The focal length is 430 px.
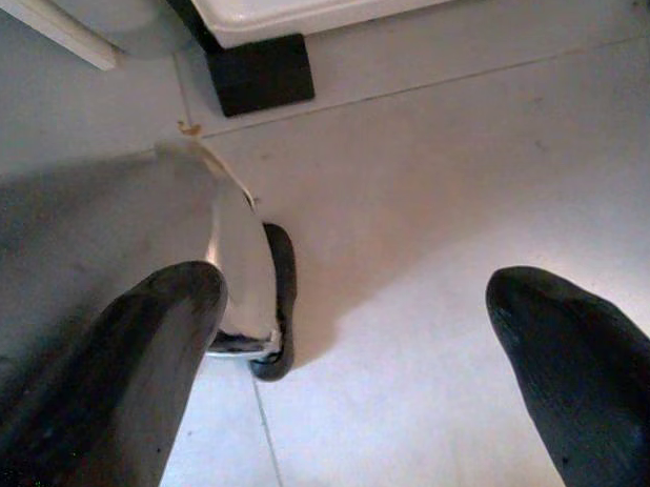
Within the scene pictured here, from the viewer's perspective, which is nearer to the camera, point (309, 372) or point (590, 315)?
point (590, 315)

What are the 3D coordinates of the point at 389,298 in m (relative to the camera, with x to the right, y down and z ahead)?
(0.083, 0.070, 0.543)

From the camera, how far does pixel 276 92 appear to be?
50.1 cm

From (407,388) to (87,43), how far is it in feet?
1.854

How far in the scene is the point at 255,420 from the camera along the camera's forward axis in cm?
56.6

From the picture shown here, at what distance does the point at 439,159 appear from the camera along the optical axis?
524 millimetres

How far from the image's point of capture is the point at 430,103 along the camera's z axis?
516mm

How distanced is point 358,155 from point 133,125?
284 mm

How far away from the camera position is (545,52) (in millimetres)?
508

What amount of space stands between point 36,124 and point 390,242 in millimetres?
469

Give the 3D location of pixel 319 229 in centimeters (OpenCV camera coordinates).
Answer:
(-0.7, -1.7, 53.6)

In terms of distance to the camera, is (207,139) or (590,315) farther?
(207,139)

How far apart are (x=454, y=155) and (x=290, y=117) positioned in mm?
208

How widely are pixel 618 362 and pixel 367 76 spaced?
498 millimetres

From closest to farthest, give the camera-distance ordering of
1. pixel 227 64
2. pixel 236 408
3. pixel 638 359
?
pixel 638 359
pixel 227 64
pixel 236 408

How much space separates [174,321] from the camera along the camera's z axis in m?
0.075

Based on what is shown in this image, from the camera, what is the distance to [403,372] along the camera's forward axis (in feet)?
1.822

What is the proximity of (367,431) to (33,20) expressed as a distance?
1.927 feet

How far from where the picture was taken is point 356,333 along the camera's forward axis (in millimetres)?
550

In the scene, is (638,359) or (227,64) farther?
(227,64)

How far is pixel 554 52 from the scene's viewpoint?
508mm

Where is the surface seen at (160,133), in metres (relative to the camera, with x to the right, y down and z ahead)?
(-0.206, -0.138, 0.529)

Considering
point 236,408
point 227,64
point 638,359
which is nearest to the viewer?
point 638,359
